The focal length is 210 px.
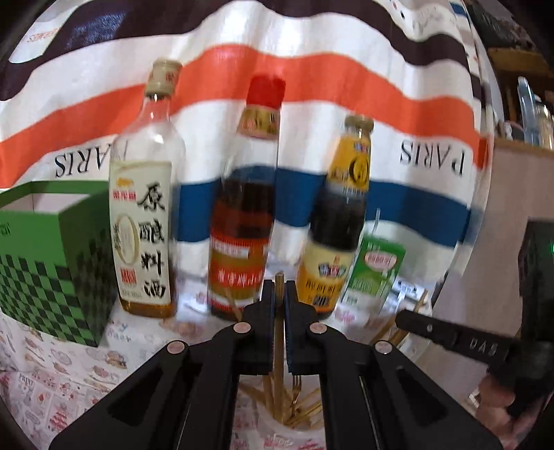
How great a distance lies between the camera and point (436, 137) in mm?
206

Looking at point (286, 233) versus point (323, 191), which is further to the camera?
point (286, 233)

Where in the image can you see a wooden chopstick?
(279, 280)

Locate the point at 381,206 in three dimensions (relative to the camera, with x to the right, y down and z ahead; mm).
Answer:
(155, -36, 283)

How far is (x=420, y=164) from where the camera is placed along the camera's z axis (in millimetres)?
249

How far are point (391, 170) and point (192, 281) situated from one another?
0.309m

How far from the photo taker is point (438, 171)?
21.0 centimetres

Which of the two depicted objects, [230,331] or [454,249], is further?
[454,249]

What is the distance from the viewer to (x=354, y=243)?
223 mm

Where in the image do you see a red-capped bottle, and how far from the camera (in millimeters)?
[242, 225], 191 millimeters

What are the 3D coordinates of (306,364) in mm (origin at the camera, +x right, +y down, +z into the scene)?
(12, 50, 68)

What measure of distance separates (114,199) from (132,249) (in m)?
0.047

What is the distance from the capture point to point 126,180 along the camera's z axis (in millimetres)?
139

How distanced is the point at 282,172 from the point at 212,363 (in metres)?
0.199

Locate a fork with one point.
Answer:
[295,388]

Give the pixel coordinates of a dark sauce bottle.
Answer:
[332, 225]

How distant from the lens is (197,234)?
0.212 metres

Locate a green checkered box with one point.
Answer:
(52, 256)

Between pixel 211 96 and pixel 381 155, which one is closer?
pixel 211 96

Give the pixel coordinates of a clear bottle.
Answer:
(144,222)

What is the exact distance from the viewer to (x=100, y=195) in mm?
143

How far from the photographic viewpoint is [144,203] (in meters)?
0.150

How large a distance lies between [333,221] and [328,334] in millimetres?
150
